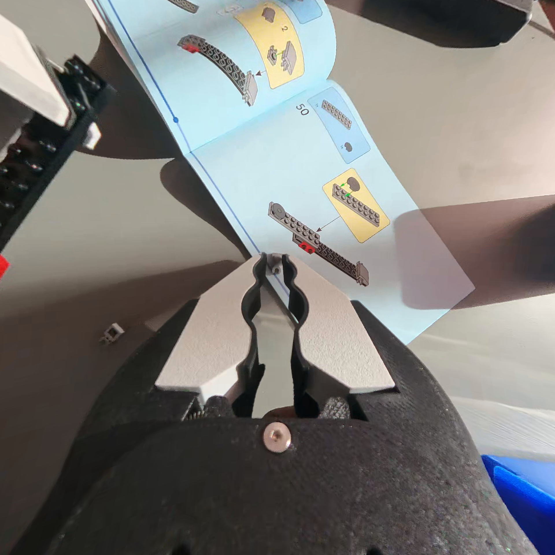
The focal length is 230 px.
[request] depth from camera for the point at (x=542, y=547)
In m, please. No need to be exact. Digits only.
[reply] 0.11
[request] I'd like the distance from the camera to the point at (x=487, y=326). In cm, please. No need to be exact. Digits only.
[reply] 17
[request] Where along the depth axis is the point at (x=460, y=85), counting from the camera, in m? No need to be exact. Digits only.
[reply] 0.20
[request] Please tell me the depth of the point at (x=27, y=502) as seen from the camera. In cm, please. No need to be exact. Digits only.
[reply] 13
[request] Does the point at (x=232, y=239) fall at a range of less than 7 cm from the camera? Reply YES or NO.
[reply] NO
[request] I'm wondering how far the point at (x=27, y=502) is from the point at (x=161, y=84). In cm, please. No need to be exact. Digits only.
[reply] 25
